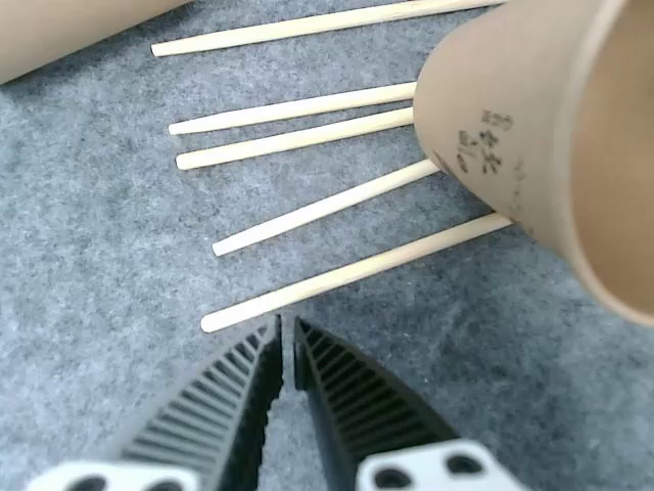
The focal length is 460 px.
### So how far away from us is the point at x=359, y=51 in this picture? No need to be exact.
About 15cm.

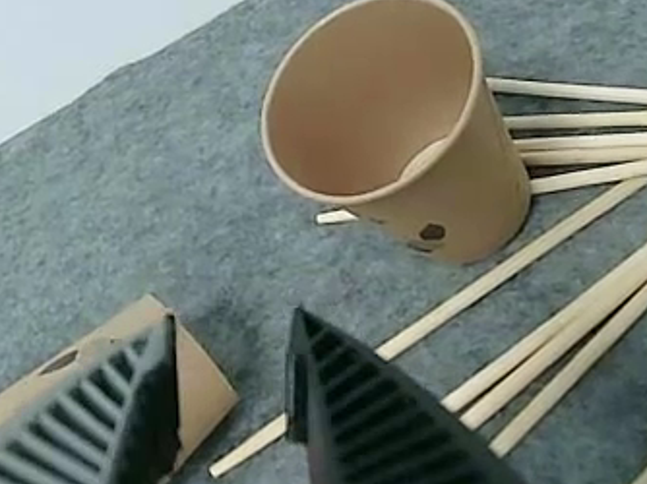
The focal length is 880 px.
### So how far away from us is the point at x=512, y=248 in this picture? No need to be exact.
About 30cm.

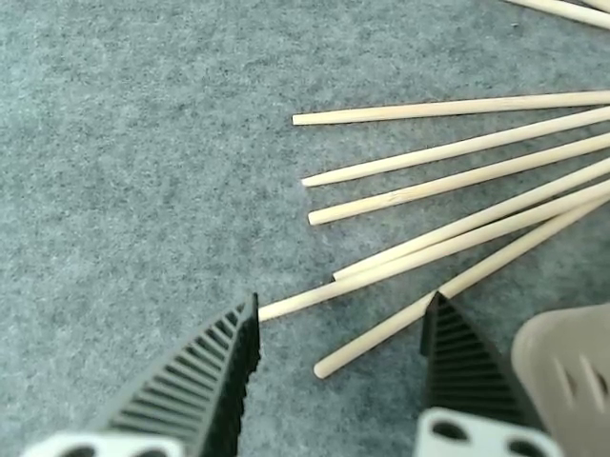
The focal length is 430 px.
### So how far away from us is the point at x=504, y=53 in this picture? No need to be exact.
About 17cm.

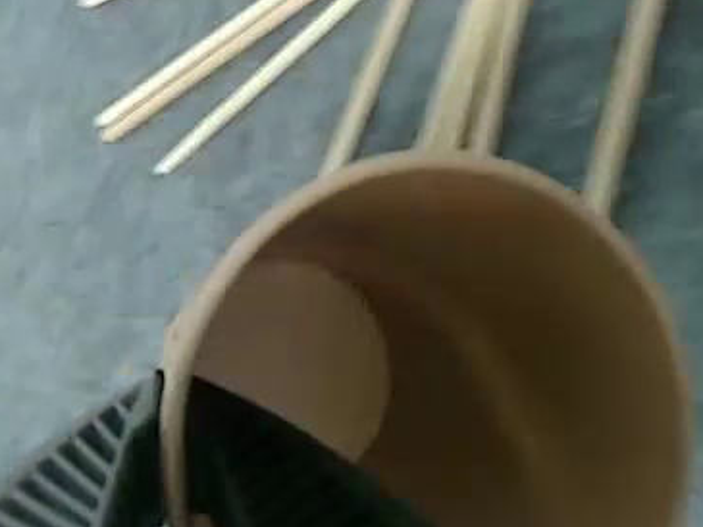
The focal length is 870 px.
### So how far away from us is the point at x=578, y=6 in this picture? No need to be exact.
About 26cm.

